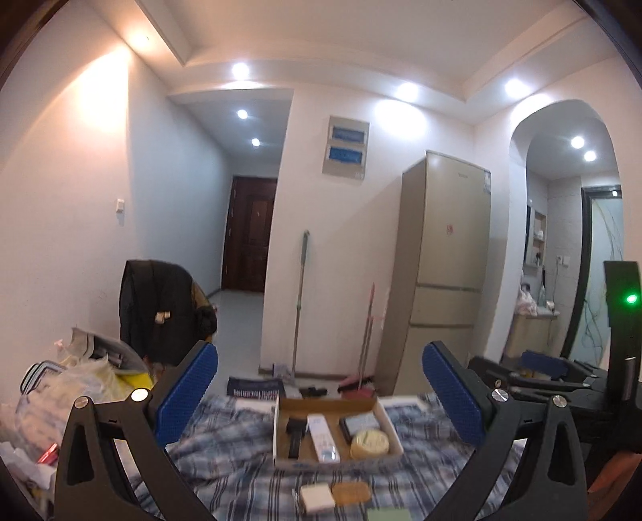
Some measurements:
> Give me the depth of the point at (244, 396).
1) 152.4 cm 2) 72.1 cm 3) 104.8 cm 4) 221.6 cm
1) 152.4 cm
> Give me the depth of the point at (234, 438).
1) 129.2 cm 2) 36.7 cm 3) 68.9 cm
2) 36.7 cm
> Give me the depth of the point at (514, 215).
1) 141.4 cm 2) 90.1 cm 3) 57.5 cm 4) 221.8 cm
1) 141.4 cm
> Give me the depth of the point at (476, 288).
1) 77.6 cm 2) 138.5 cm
2) 138.5 cm
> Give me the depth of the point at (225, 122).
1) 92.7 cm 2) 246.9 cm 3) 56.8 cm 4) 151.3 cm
2) 246.9 cm
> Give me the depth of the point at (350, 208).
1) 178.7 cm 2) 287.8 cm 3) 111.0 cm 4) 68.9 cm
1) 178.7 cm
